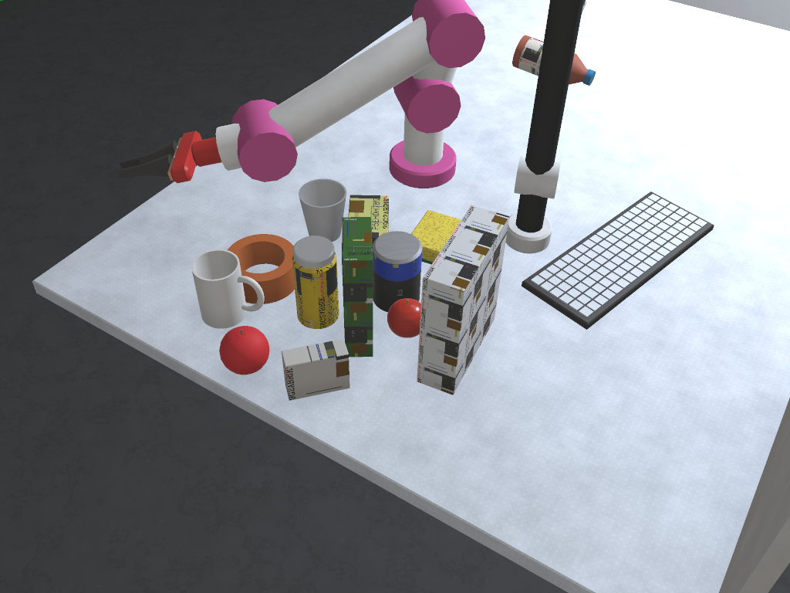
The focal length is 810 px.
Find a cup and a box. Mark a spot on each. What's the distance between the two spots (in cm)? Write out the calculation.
Cup: at (323, 215), depth ≈ 132.0 cm
Box: at (357, 285), depth ≈ 108.9 cm
Gap across the image ≈ 13.3 cm
Depth gap = 132.0 - 108.9 = 23.1 cm
Straight-line distance = √(gap across the image² + depth gap²) = √(13.3² + 23.1²) = 26.7 cm
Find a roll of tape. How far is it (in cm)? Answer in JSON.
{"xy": [266, 254], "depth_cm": 131.8}
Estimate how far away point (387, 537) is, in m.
1.819
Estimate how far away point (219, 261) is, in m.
1.220
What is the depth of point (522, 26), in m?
1.966
